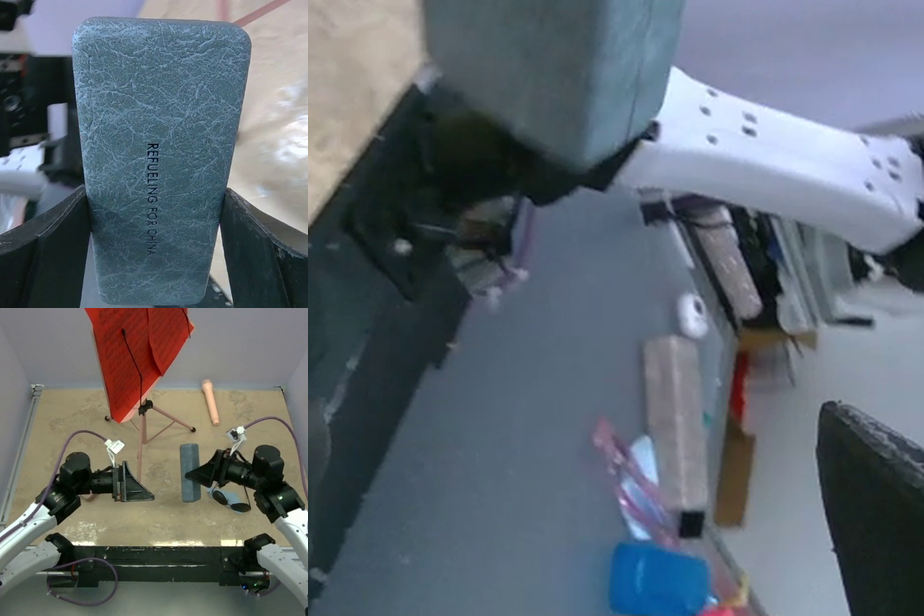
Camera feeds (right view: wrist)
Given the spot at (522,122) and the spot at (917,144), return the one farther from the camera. The spot at (917,144)
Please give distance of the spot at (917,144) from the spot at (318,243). 37.7 centimeters
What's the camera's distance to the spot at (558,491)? 63.5 centimeters
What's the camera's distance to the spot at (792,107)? 79.7 centimeters
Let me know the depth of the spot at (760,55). 76.6 centimeters
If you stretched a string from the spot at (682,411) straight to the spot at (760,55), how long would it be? 34.3 centimeters
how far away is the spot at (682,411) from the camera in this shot 80.1 centimeters
